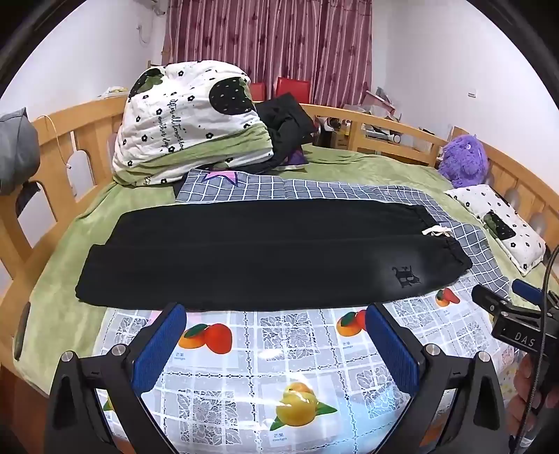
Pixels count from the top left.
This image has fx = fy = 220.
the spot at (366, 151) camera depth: 1120 millimetres
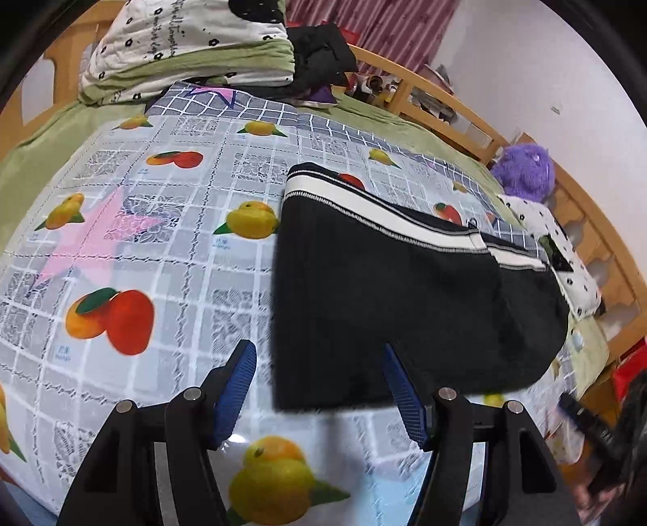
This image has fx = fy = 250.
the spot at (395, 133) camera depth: 702 millimetres
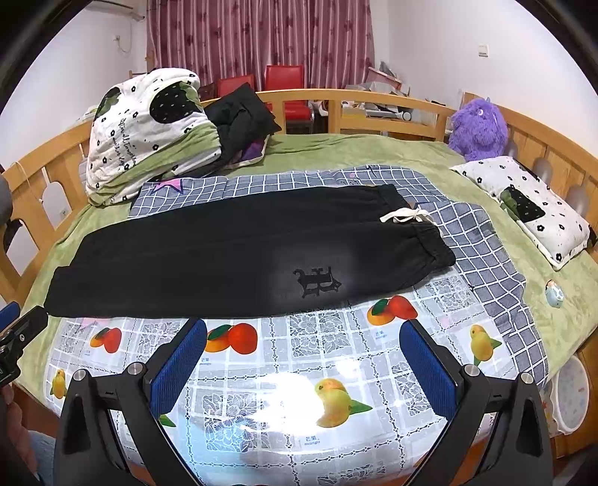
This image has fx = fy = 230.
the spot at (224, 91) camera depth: 1707 millimetres
